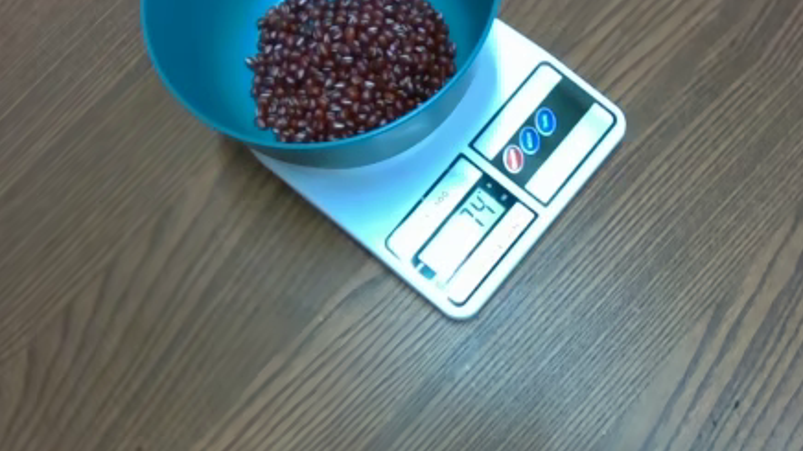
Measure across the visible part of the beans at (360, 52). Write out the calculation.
Real span: about 11.1 cm
Edge pixels: (252, 81), (448, 29)
Apparent span = sqrt((448 - 252)^2 + (81 - 29)^2) = 203 px
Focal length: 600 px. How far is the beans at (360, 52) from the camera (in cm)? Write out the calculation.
Depth = focal length * real span / apparent span = 600 * 11.1 / 203 = 32.8 cm
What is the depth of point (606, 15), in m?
0.367
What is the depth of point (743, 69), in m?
0.353
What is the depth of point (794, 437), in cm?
31.0
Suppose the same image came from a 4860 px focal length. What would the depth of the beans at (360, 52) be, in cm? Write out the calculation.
Depth = focal length * real span / apparent span = 4860 * 11.1 / 203 = 265.7 cm
